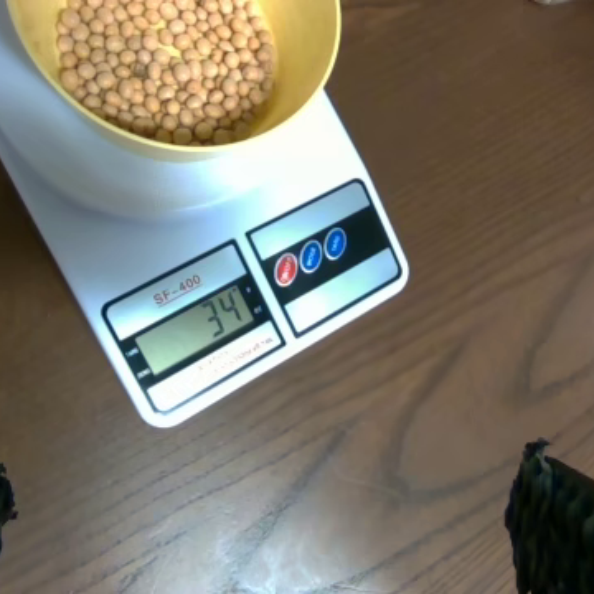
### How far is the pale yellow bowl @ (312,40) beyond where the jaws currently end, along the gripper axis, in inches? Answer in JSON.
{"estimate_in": 6.5}

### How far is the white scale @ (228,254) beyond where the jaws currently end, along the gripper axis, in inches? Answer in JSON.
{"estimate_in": 6.2}

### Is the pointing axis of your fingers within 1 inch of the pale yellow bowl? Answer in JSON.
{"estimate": false}

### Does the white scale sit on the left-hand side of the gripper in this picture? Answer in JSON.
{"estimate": true}

